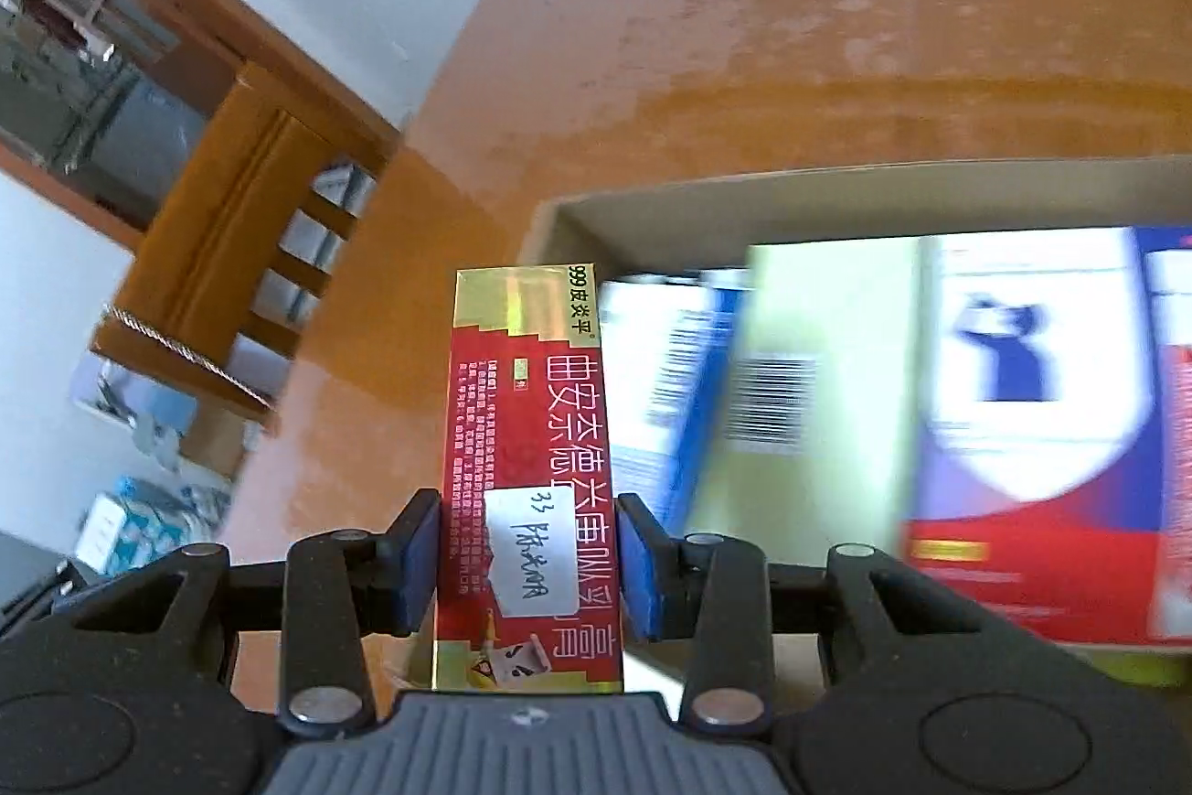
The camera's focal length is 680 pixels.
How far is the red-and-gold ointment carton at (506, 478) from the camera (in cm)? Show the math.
True size: about 3.5 cm
Edge pixels: (442, 478), (610, 478)
Size in pixels = 610 - 442 = 168 px
Distance = focal length * true size / size in pixels = 680 * 3.5 / 168 = 14.2 cm
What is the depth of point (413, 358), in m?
0.487
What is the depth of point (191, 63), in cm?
196.8
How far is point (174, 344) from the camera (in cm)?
66.7
